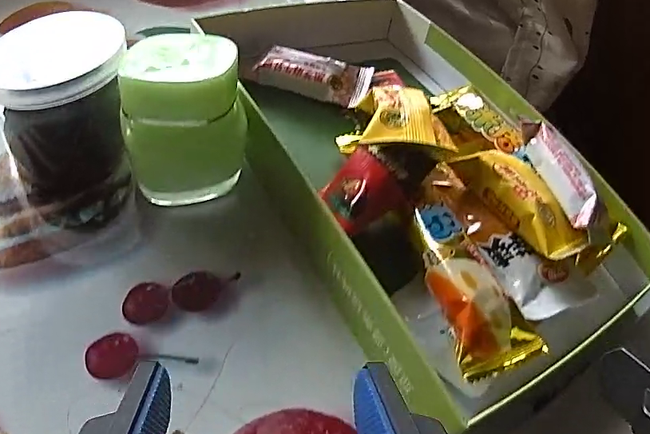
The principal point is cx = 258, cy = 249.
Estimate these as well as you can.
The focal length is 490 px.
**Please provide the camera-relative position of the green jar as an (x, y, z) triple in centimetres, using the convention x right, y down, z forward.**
[-2.8, -5.0, 18.3]

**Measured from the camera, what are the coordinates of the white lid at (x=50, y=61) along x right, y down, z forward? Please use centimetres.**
[-8.9, -8.2, 18.9]

